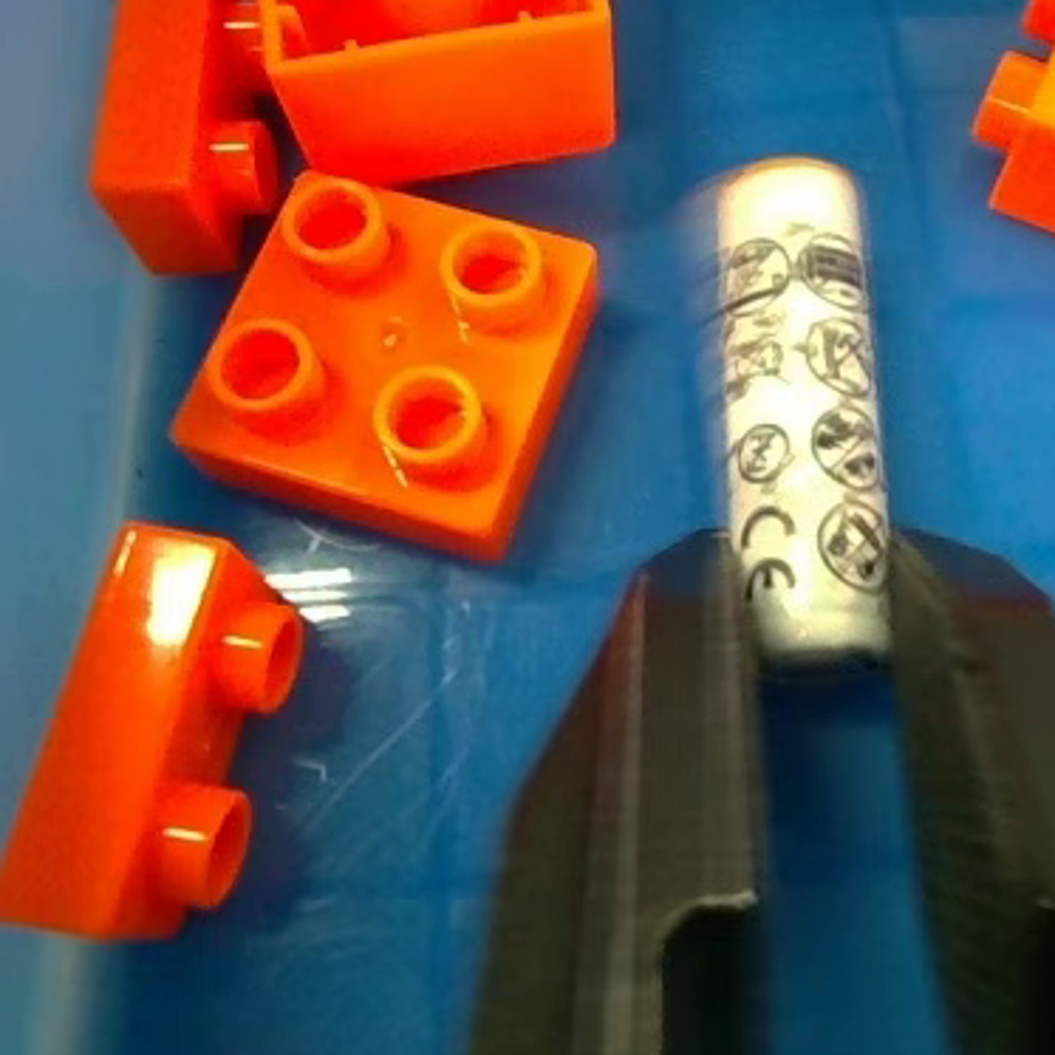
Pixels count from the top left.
Input: how wide would u say the silver battery at (x=799, y=420) is
Use millimeters.
Output: Around 15 mm, I'd say.
Input: Camera distance of the silver battery at (x=799, y=420), in millimeters?
Output: The silver battery at (x=799, y=420) sits about 103 mm away.
